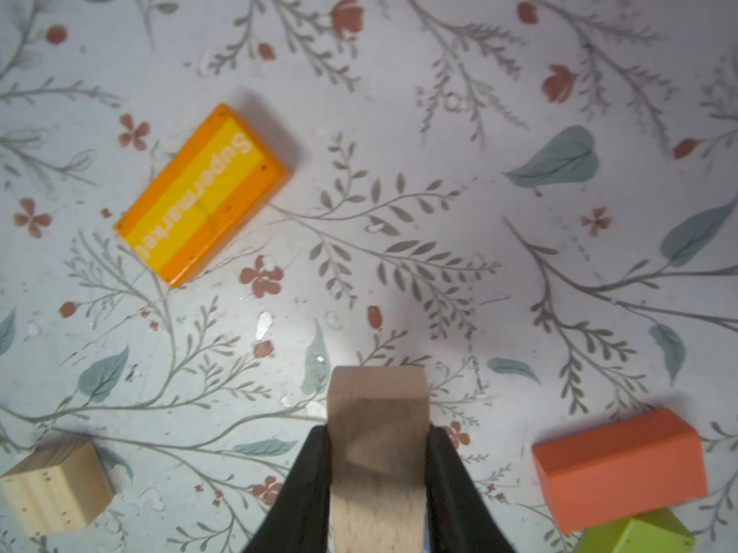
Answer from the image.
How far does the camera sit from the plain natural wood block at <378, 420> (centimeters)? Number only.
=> 8.9
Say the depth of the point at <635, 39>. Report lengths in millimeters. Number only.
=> 103
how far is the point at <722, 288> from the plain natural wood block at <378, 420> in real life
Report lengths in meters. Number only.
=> 0.146
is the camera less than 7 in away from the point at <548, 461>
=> yes
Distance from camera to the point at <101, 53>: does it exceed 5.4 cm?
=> yes
